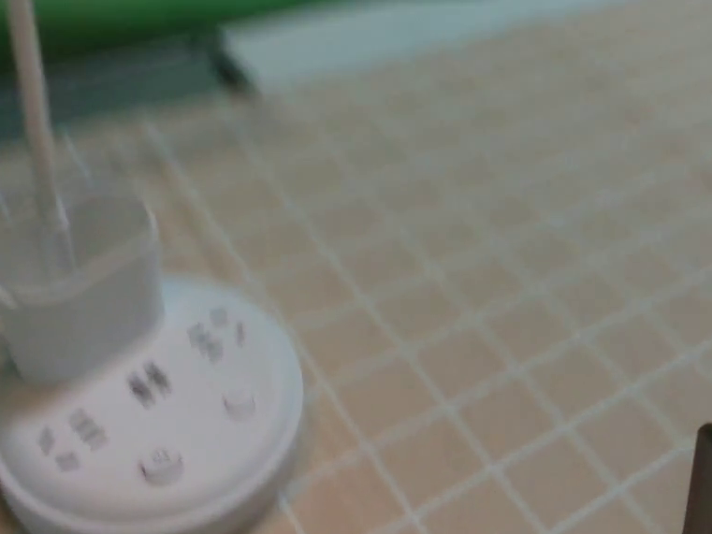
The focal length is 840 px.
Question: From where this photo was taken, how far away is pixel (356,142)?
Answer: It's roughly 539 millimetres from the lens.

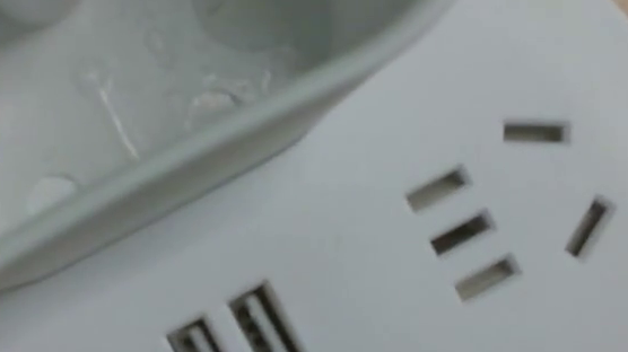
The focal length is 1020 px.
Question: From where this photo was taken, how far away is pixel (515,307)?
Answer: It's roughly 127 millimetres from the lens.

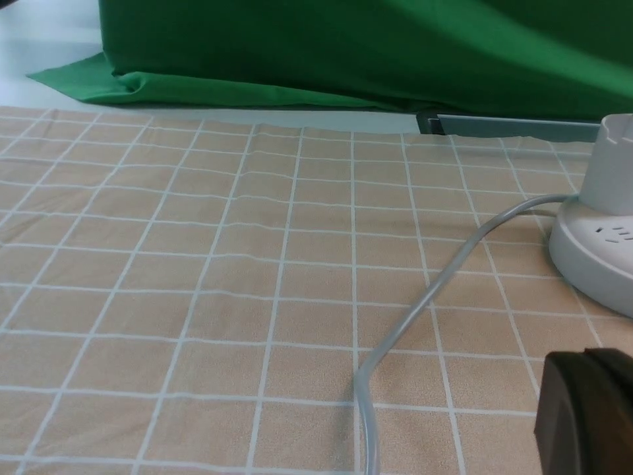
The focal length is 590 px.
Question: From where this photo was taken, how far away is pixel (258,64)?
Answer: It's roughly 661 millimetres from the lens.

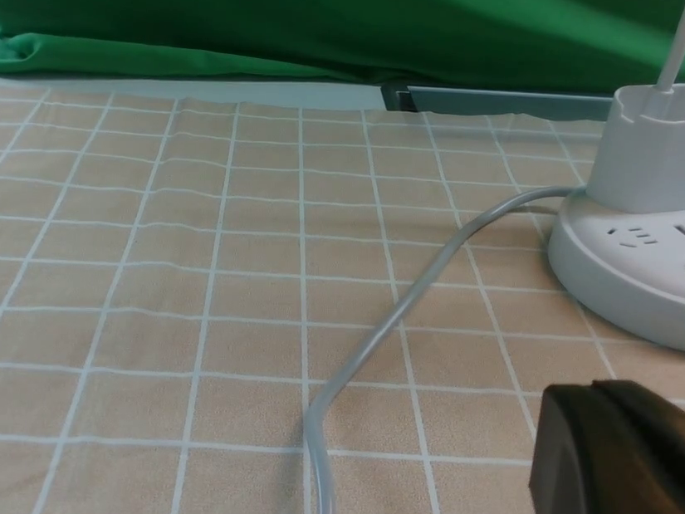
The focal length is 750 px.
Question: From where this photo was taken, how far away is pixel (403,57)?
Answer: It's roughly 670 millimetres from the lens.

